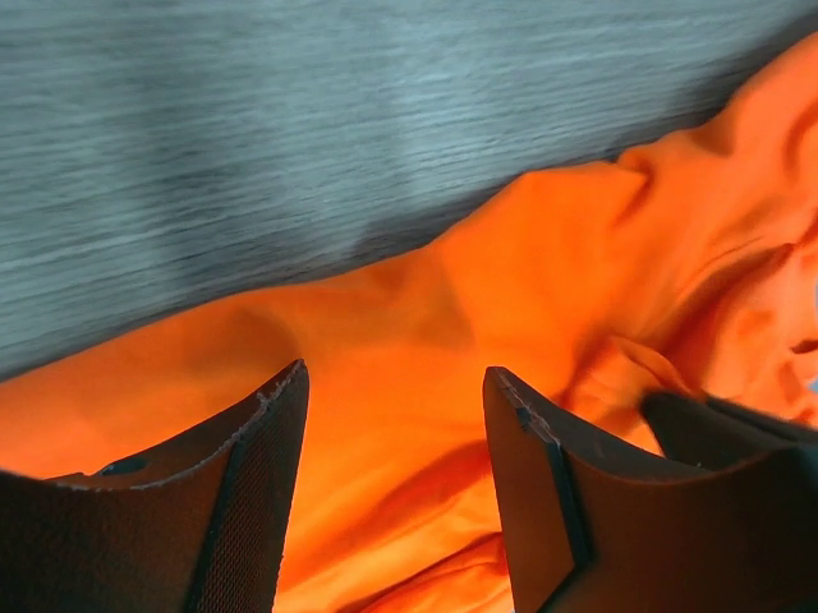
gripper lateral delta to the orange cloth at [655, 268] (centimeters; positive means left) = -9.9
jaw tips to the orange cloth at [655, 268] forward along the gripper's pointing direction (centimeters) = 5.3
